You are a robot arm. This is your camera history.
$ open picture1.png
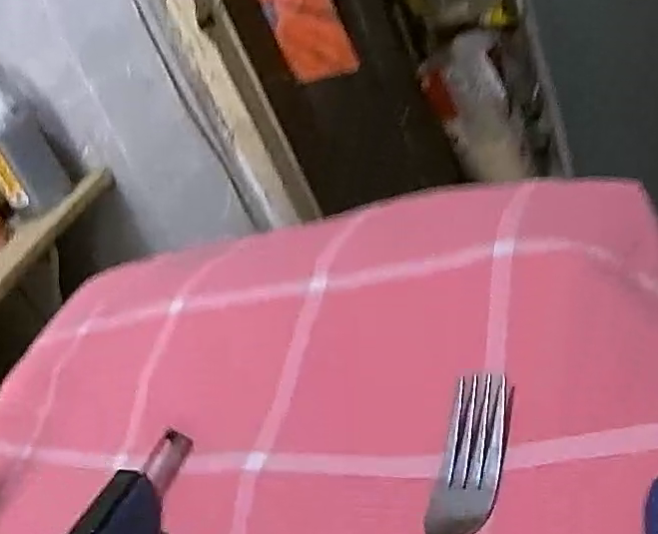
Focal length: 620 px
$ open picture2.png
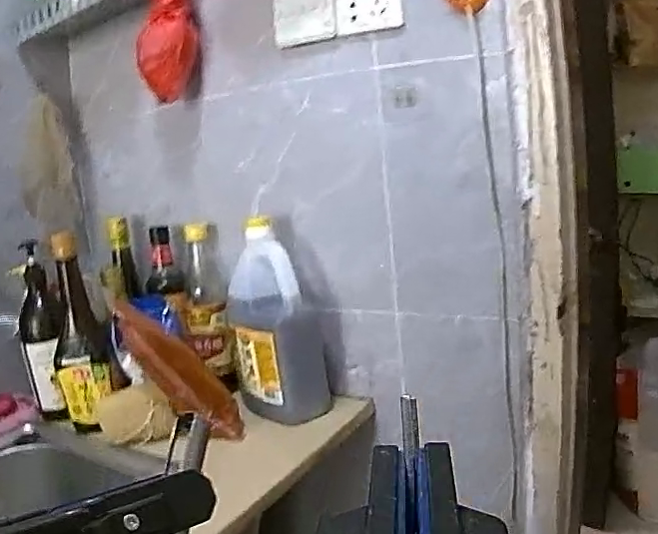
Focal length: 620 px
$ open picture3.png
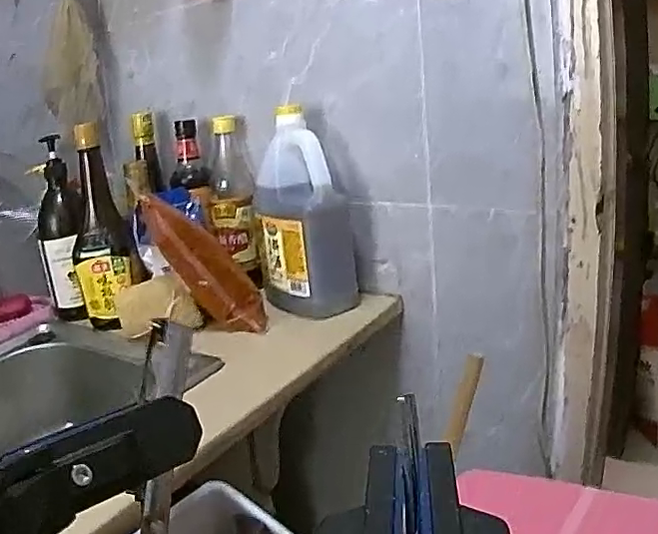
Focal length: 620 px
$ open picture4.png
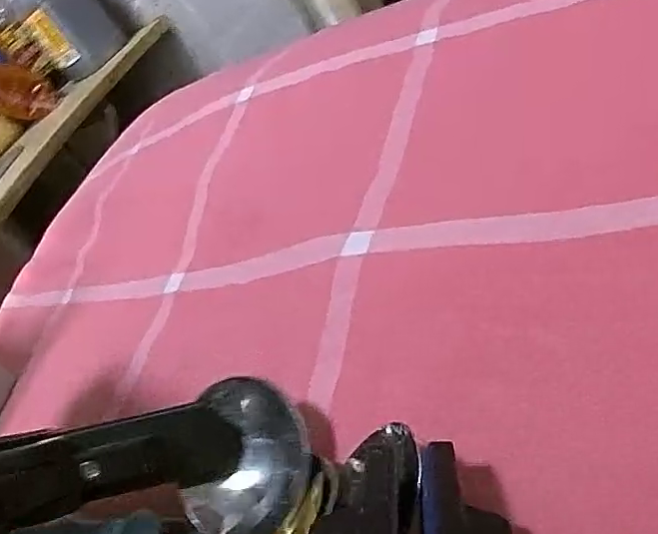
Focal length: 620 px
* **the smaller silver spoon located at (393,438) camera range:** 12.0 centimetres
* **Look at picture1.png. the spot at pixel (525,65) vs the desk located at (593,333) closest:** the desk located at (593,333)
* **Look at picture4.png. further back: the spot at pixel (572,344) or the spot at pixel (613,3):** the spot at pixel (613,3)
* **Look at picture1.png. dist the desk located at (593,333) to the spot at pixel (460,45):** 149.4 centimetres
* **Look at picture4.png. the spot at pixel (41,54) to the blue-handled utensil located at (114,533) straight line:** 86.9 centimetres
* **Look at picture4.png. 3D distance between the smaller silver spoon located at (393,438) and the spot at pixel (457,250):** 6.2 centimetres
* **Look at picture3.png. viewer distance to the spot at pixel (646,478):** 140.1 centimetres
